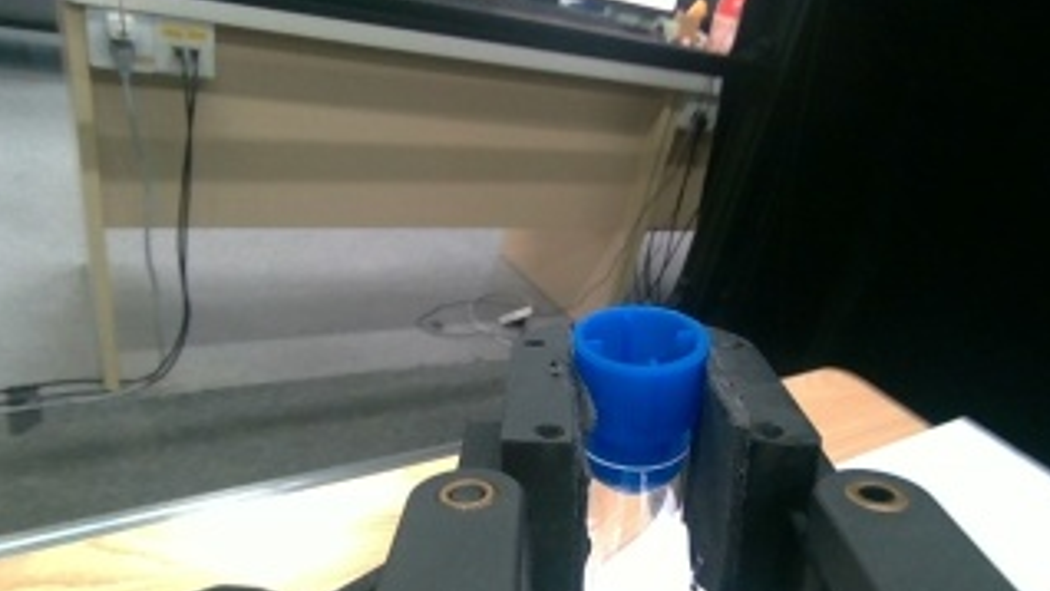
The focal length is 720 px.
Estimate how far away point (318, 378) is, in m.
1.569
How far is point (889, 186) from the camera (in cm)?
121.8
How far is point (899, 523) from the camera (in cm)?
6.5
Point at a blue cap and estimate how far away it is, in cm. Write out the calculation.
Pixel: (638, 345)
Endpoints: (642, 308), (642, 490)
Apparent size = 490 - 308 = 182 px
Physical size ~ 2.5 cm
Depth = focal length * physical size / apparent size = 720 * 2.5 / 182 = 9.9 cm
